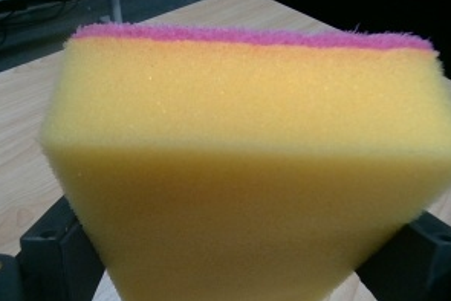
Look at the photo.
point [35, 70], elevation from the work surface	0.0 cm
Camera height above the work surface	19.9 cm
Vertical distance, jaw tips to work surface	10.7 cm
